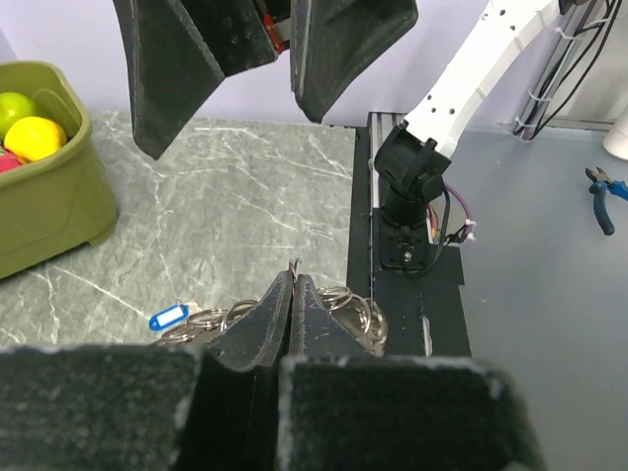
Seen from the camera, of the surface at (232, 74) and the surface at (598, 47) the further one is the surface at (598, 47).
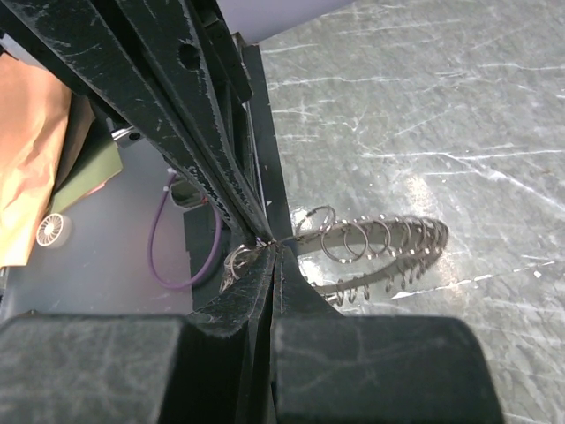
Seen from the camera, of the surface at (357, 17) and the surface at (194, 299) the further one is the surface at (357, 17).
